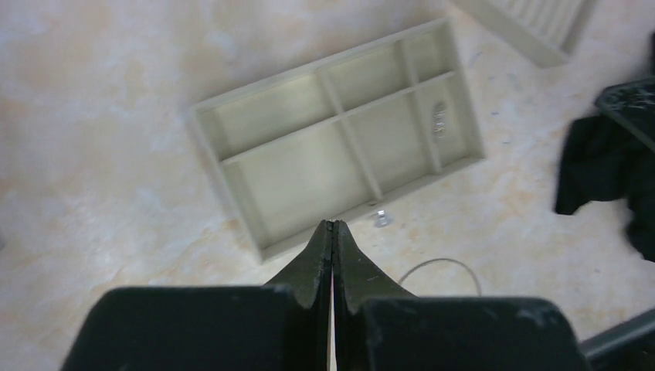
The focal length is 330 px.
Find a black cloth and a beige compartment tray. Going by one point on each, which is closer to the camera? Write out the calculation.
Black cloth: at (608, 160), depth ≈ 34.4 cm
Beige compartment tray: at (324, 146), depth ≈ 29.5 cm
Compare the depths: 29.5 < 34.4
Answer: beige compartment tray
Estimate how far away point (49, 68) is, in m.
0.235
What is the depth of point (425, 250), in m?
0.338
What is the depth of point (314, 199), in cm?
29.7
